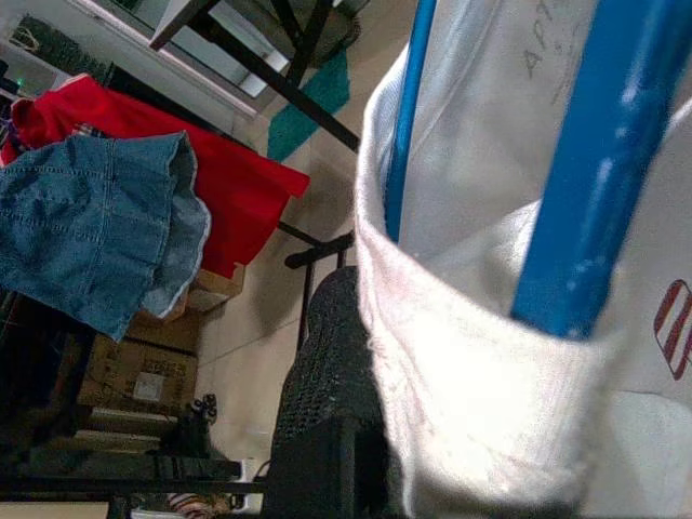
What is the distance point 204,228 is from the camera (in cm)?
91.1

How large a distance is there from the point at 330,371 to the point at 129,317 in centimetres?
96.6

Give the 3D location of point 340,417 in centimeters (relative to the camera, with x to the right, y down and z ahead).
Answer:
(-0.2, 2.4, 6.5)

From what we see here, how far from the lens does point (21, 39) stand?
136.4 cm

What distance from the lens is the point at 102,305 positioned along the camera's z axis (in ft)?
2.915

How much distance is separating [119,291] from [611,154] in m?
0.976

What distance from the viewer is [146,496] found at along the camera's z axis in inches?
46.44

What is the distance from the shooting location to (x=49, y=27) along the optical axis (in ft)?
4.775

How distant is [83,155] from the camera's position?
78.8 centimetres

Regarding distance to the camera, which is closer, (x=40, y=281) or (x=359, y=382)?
(x=359, y=382)

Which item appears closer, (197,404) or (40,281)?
(40,281)

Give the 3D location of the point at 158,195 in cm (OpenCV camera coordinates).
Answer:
(-37.5, -12.4, 84.3)

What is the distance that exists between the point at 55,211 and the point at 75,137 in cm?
14.2

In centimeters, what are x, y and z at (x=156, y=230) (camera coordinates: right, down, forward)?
(-38.7, -5.6, 86.1)

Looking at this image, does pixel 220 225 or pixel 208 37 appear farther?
pixel 220 225

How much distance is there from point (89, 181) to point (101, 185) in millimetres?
21

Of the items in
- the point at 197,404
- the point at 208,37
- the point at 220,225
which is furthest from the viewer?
the point at 197,404

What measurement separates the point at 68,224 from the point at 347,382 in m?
0.932

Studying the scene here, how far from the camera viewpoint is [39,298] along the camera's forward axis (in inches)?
33.96

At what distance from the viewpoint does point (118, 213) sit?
83.3 centimetres

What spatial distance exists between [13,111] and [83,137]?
0.135 metres

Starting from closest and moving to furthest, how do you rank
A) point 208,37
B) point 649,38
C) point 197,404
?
point 649,38
point 208,37
point 197,404

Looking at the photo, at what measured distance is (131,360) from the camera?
148.9 centimetres
